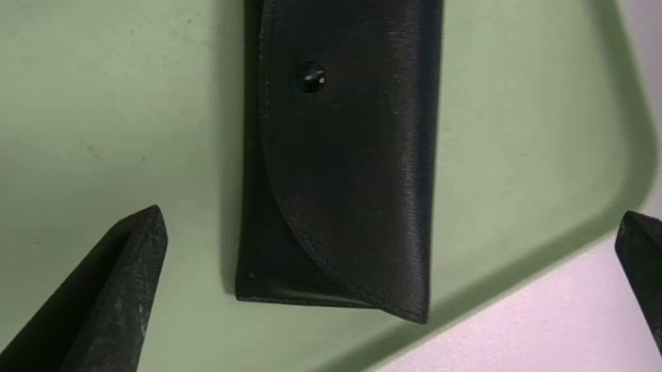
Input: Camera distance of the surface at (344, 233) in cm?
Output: 21.2 cm.
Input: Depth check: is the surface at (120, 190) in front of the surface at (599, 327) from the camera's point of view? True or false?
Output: True.
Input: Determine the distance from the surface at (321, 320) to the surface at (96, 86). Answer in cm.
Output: 12.3 cm.
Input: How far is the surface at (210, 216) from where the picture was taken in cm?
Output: 23.3 cm.
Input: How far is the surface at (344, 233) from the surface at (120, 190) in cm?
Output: 8.4 cm.
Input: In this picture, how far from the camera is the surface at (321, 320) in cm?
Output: 24.6 cm.
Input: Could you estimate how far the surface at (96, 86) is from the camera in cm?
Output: 22.1 cm.
